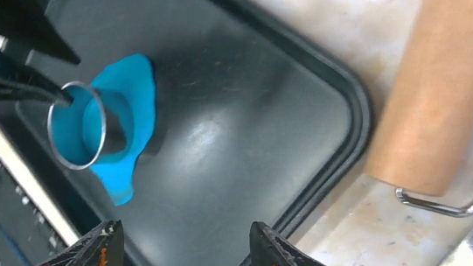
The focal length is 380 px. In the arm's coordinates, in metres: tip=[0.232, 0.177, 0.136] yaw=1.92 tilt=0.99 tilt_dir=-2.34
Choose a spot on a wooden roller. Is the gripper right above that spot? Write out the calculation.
Wooden roller: at (457, 47)
Going straight down, the gripper lands at: (290, 205)
Gap right in the picture ~ 0.090 m
Gap up in the picture ~ 0.079 m
Picture right, in the arm's axes = (cos(yaw), sin(yaw)) = (cos(1.92), sin(1.92)) = (-0.342, 0.940)
Picture up, in the arm's axes = (-sin(yaw), cos(yaw)) = (-0.940, -0.342)
Move = gap right * picture right + gap up * picture up = 0.090 * (-0.342, 0.940) + 0.079 * (-0.940, -0.342) = (-0.105, 0.058) m
New position = tip + move = (0.232, 0.177) + (-0.105, 0.058) = (0.127, 0.235) m
Distance to move = sqrt((-0.105)**2 + 0.058**2) = 0.120 m
Lined up (within 0.02 m)? 0.120 >= 0.02, so no
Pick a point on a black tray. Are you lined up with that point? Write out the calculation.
Black tray: at (262, 135)
Going straight down, the gripper lands at: (290, 205)
Gap right in the picture ~ -0.020 m
Gap up in the picture ~ 0.048 m
Picture right, in the arm's axes = (cos(yaw), sin(yaw)) = (cos(1.92), sin(1.92)) = (-0.342, 0.940)
Picture up, in the arm's axes = (-sin(yaw), cos(yaw)) = (-0.940, -0.342)
Move = gap right * picture right + gap up * picture up = -0.020 * (-0.342, 0.940) + 0.048 * (-0.940, -0.342) = (-0.038, -0.035) m
New position = tip + move = (0.232, 0.177) + (-0.038, -0.035) = (0.194, 0.142) m
Distance to move = sqrt((-0.038)**2 + (-0.035)**2) = 0.052 m
Lined up (within 0.02 m)? 0.052 >= 0.02, so no
